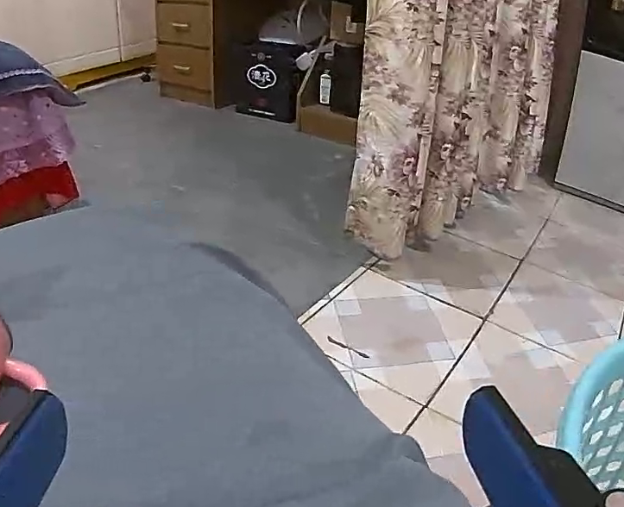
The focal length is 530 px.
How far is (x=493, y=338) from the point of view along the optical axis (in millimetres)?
1053

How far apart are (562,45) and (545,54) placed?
0.397 meters

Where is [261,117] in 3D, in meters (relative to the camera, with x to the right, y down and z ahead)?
(-0.202, -0.562, 2.154)

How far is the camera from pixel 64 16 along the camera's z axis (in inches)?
90.59

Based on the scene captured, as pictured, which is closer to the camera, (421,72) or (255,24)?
(421,72)

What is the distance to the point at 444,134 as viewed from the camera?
114.3cm

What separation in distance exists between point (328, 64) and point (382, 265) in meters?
0.991

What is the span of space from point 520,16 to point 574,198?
2.321 feet

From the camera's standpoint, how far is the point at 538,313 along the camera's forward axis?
3.721 ft

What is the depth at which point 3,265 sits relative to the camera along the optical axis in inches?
12.62

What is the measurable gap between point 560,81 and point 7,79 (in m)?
1.729

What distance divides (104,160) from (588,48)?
1678 millimetres

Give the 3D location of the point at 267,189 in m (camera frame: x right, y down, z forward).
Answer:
(-0.133, -0.192, 1.581)

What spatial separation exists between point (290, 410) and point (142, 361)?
0.279ft

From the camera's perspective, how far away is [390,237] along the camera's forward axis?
3.867 ft

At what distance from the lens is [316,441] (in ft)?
0.784

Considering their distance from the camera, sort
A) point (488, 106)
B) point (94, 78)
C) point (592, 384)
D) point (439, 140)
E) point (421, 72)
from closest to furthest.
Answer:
point (592, 384)
point (421, 72)
point (439, 140)
point (488, 106)
point (94, 78)

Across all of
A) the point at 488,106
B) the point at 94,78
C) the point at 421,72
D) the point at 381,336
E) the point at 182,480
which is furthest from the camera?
the point at 94,78

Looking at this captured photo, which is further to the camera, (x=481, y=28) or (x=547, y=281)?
(x=547, y=281)

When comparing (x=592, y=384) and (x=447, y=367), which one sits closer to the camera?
(x=592, y=384)

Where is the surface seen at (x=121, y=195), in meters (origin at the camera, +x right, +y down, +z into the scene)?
(-0.568, -0.176, 1.522)

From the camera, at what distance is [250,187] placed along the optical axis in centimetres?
159.1

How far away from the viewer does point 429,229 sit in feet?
4.168
